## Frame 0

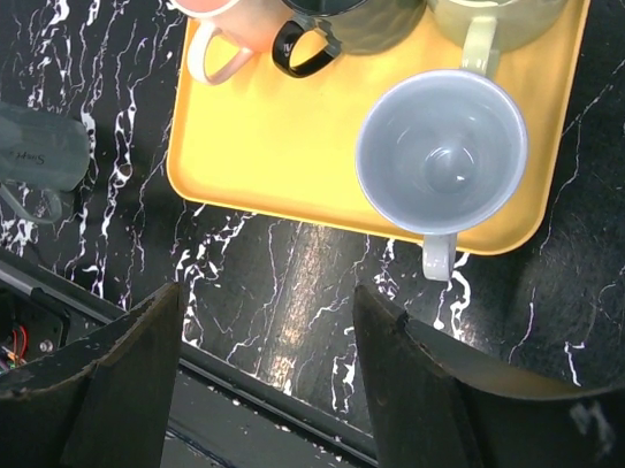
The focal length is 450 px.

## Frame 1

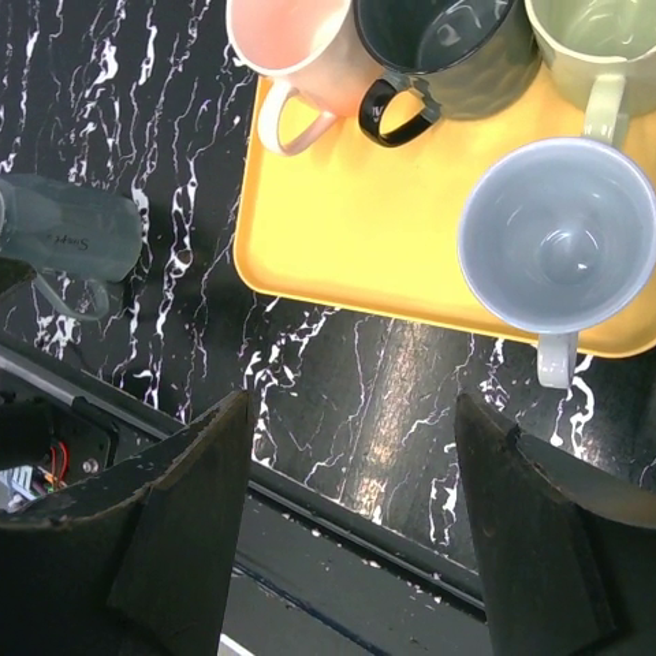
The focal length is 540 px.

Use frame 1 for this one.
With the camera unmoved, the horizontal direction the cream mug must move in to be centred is left.
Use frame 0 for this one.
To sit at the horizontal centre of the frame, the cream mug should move left.
